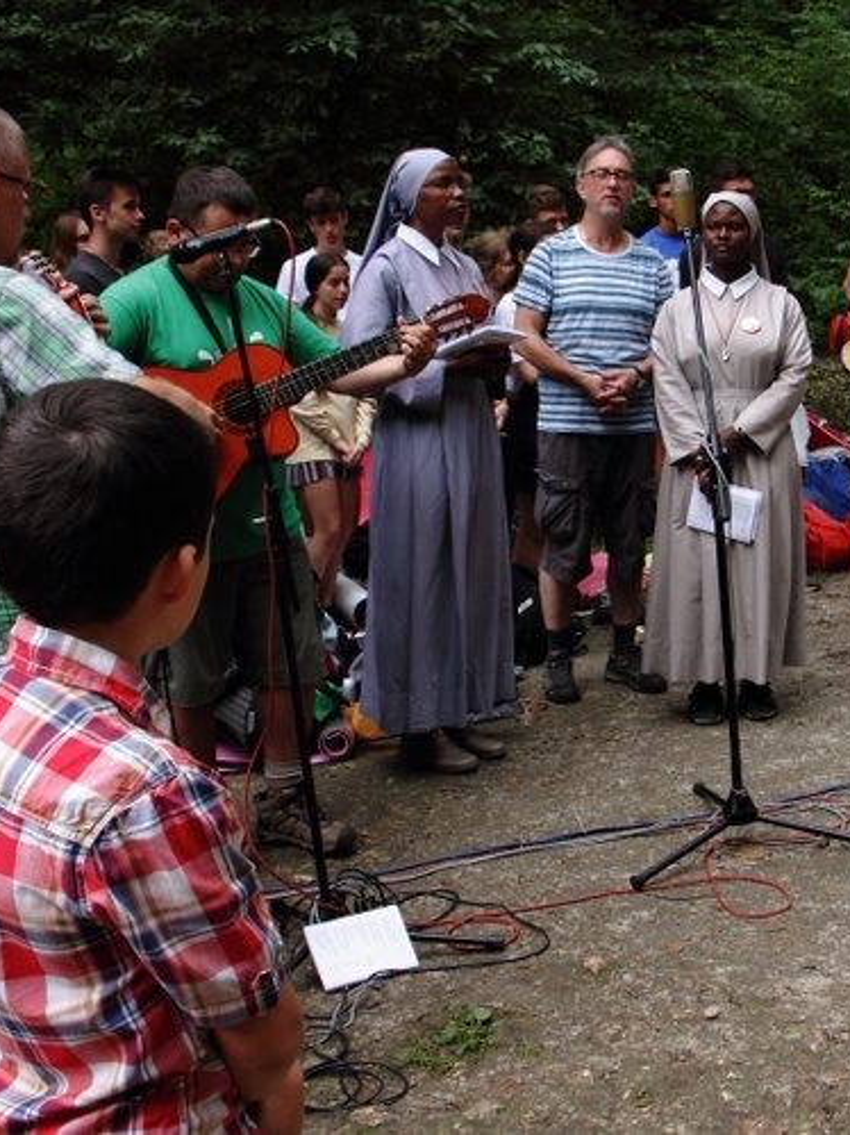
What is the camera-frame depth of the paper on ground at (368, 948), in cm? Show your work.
Edges: (310, 959), (409, 932)
Physical span parallel to the image plane: about 26.1 cm
Span in pixels = sqrt((409 - 310)^2 + (959 - 932)^2) = 103 px
Focal length: about 1410 px
Depth = focal length * physical span / span in pixels = 1410 * 26.1 / 103 = 357.3 cm
